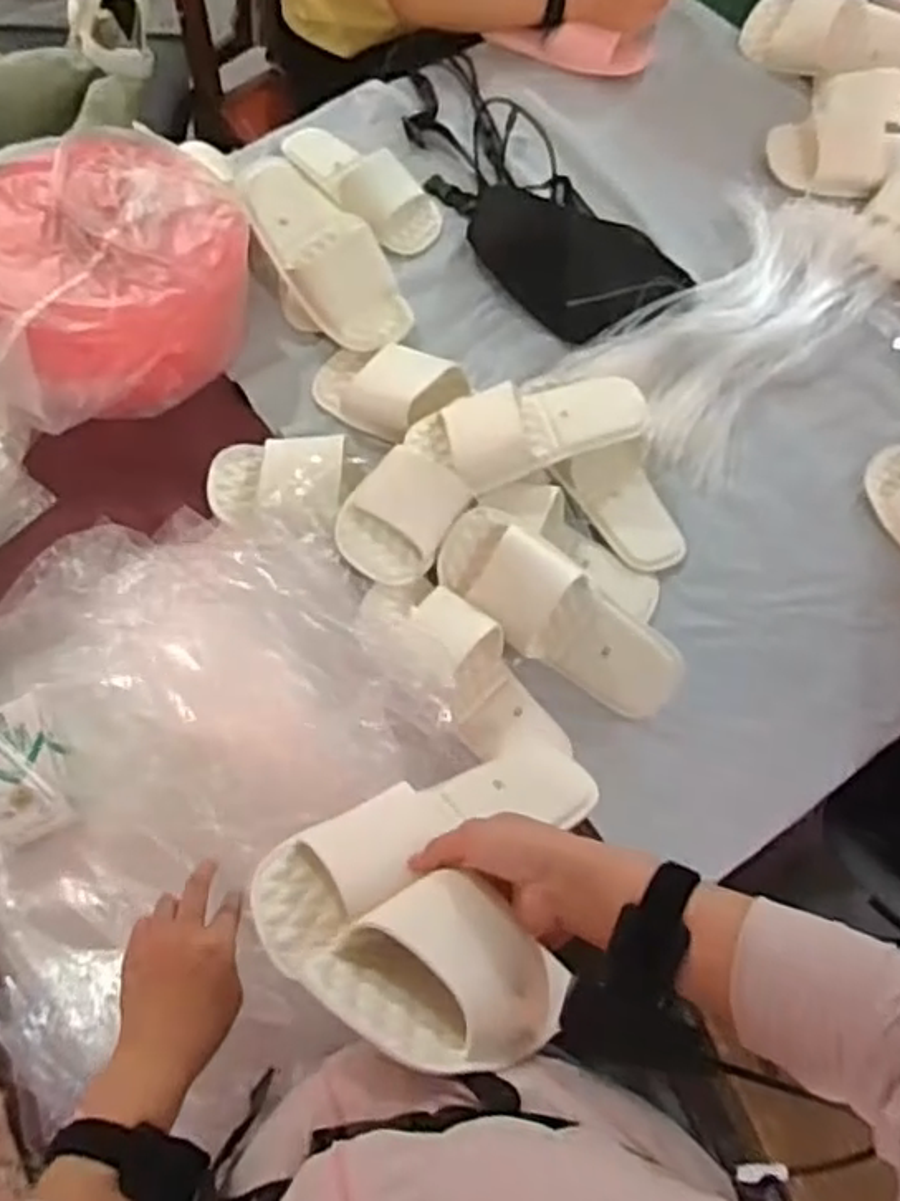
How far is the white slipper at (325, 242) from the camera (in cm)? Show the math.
Edge pixels: (276, 157), (369, 351)
Actual size across the line of sight ≈ 23.1 cm
Size in pixels = √((369 - 276)² + (351 - 157)²) = 215 px
Focal length ≈ 930 px
Depth = focal length · actual size / size in pixels = 930 · 23.1 / 215 = 99.9 cm
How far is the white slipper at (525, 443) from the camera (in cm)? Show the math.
Edge pixels: (435, 457), (635, 384)
Actual size across the line of sight ≈ 20.7 cm
Size in pixels = √((635 - 435)² + (457 - 384)²) = 213 px
Depth = focal length · actual size / size in pixels = 930 · 20.7 / 213 = 90.4 cm
